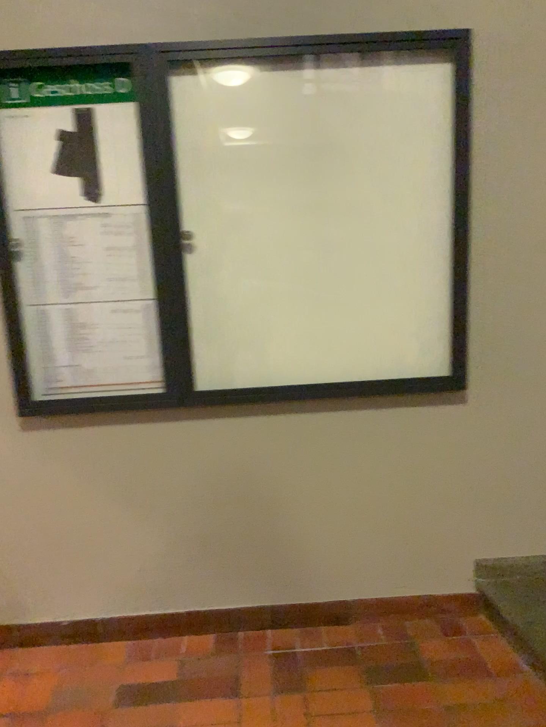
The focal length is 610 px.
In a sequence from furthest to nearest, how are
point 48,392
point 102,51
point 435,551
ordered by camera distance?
point 435,551, point 48,392, point 102,51

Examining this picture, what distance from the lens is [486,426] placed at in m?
2.14

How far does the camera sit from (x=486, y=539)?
7.29 feet

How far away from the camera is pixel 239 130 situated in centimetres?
191

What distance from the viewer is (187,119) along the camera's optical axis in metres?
1.89

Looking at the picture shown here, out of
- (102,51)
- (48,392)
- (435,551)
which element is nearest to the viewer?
(102,51)

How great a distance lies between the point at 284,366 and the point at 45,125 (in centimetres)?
108

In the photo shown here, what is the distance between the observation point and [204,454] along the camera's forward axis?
2113 mm

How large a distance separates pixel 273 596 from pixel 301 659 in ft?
0.80

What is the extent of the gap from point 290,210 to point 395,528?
1.19 metres

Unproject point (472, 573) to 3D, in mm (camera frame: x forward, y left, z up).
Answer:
(2213, -732, -798)

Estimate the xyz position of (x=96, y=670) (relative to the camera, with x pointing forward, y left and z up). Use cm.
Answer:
(206, 60, -107)

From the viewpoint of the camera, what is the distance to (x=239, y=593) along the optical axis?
223 cm

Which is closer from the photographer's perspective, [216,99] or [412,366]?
[216,99]

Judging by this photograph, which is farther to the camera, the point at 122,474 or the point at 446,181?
the point at 122,474

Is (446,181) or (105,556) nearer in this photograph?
(446,181)

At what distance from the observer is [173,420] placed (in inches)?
81.6

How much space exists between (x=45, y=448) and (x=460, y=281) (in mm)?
1523

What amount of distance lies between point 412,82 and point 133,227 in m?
1.00

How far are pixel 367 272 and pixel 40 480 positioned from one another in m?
1.33

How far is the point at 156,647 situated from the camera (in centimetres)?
216

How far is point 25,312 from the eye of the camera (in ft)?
6.55

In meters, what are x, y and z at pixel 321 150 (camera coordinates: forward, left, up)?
(1.94, -0.16, 0.66)
